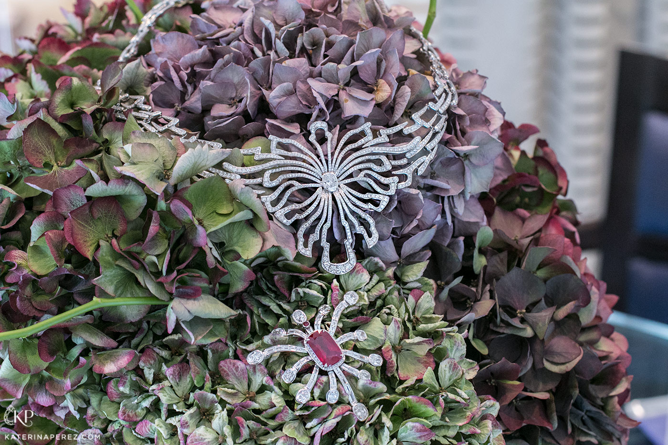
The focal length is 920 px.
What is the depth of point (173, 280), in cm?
34.1
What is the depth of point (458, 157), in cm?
39.2
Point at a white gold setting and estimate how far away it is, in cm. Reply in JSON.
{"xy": [317, 361], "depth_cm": 36.0}
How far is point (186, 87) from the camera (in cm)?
39.4
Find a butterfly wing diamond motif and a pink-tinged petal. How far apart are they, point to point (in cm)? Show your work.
Butterfly wing diamond motif: at (336, 182), depth ≈ 37.4 cm
Pink-tinged petal: at (57, 178), depth ≈ 35.9 cm
Gap across the image ≈ 10.9 cm
Depth gap = 37.4 − 35.9 = 1.5 cm
Distance = √(gap across the image² + depth gap²) = √(10.9² + 1.5²) = 11.0 cm
